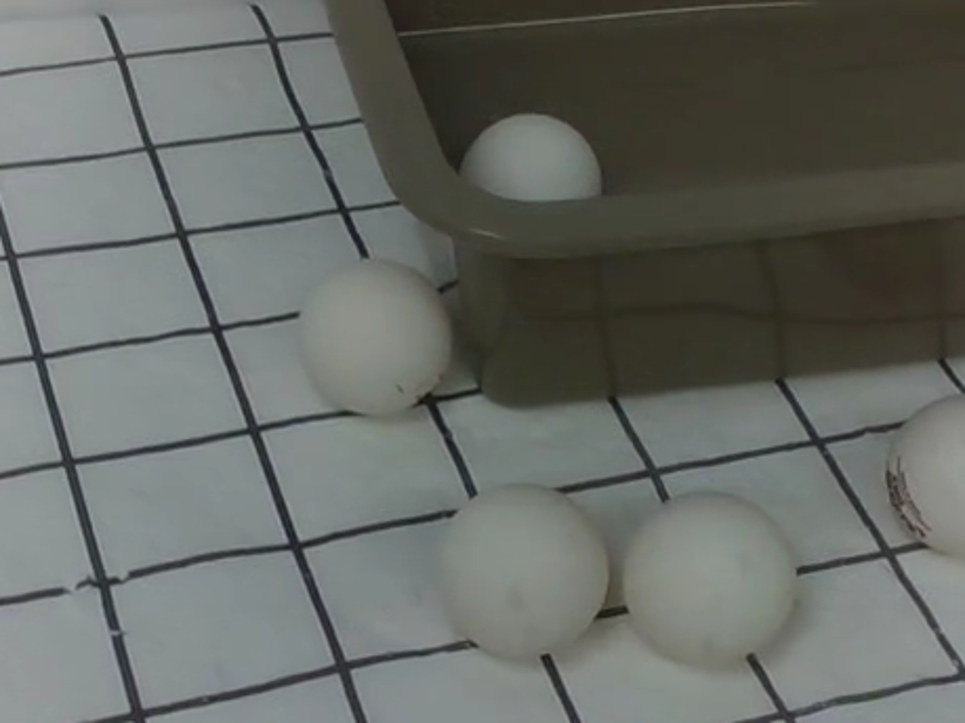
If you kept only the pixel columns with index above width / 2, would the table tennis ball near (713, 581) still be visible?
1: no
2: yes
2

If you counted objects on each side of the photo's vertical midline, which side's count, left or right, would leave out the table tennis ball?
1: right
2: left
2

